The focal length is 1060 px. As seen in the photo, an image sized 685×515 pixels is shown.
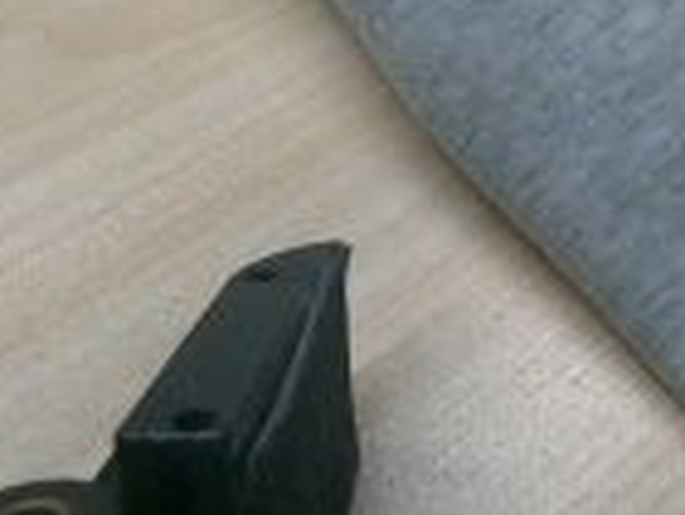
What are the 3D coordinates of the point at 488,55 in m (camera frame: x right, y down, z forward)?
(0.016, -0.022, 0.113)

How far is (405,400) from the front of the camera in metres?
0.111

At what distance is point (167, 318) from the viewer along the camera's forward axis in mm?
120

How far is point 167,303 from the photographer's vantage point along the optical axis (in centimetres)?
12.1

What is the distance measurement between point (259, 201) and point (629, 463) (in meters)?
0.052

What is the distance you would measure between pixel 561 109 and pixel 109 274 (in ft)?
0.177

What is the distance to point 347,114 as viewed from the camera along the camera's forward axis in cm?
12.9

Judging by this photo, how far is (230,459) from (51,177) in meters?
0.077

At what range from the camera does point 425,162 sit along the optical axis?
4.65 inches

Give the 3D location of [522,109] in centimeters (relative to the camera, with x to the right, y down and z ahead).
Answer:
(1.9, -1.5, 10.8)

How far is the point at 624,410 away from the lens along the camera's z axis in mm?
106

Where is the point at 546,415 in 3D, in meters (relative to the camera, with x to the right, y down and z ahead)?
(0.021, 0.016, 0.108)

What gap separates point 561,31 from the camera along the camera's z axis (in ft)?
0.368

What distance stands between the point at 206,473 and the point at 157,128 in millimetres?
77

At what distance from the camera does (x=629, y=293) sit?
3.85 inches

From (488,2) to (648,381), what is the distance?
46 mm

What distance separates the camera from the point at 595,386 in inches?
4.26
